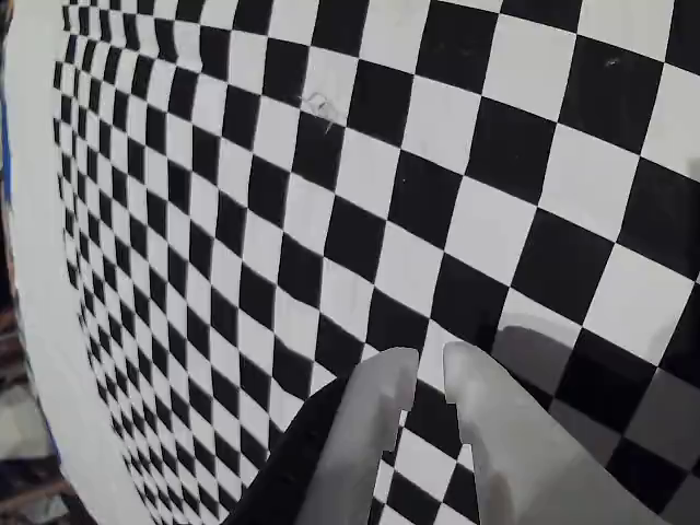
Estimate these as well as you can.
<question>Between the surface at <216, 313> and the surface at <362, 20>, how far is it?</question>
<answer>Approximately 13.7 cm.</answer>
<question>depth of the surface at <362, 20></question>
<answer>Approximately 15.0 cm.</answer>
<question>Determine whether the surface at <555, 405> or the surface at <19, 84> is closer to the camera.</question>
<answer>The surface at <555, 405>.</answer>
